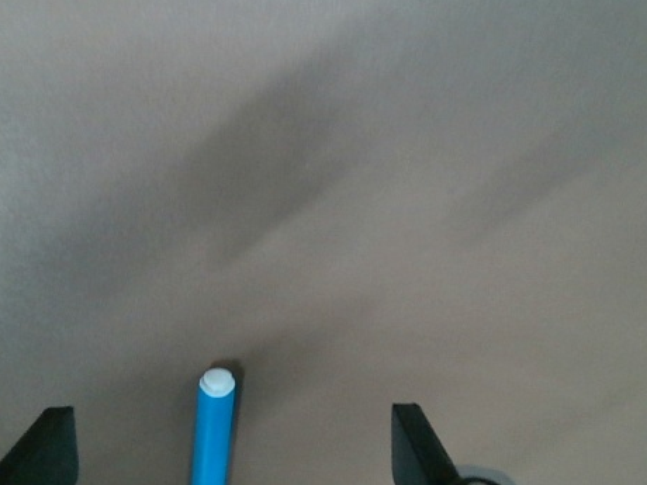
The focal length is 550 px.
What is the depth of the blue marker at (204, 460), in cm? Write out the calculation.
Real span ≈ 1.5 cm
Edges: (192, 459), (226, 462)
Span in pixels = √((226 − 192)² + (462 − 459)²) = 34 px
Depth = focal length × real span ÷ span in pixels = 550 × 1.5 ÷ 34 = 24.3 cm
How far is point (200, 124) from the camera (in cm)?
20.0
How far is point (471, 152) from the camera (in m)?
0.21
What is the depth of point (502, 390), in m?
0.25
